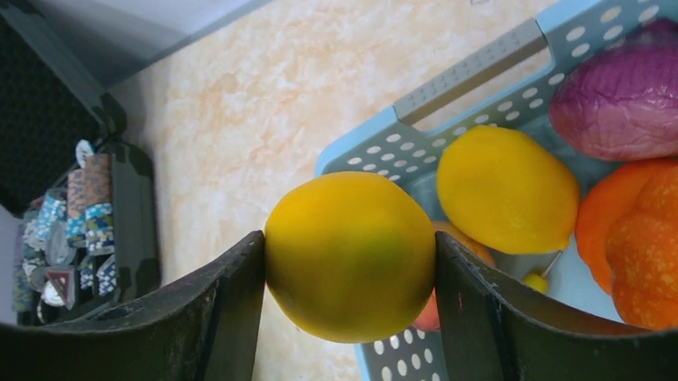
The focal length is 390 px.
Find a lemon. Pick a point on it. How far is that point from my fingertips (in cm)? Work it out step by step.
Where the fingertips would meet: pixel (352, 243), depth ≈ 14.9 cm
Lemon: pixel (508, 192), depth ≈ 19.2 cm
Ahead = object depth - fingertip depth = 19.2 - 14.9 = 4.3 cm
Right of the fingertips ≈ 7.6 cm
Down from the fingertips ≈ -1.9 cm
Total distance = √(ahead² + right² + down²) = √(4.3² + 7.6² + (-1.9)²) = 8.9 cm
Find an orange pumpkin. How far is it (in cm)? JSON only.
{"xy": [673, 238], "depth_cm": 11.5}
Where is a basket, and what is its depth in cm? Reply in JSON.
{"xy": [584, 24], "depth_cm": 16.9}
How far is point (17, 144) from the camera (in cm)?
56.9
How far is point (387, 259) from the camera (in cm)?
12.0
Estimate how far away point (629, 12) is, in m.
0.165
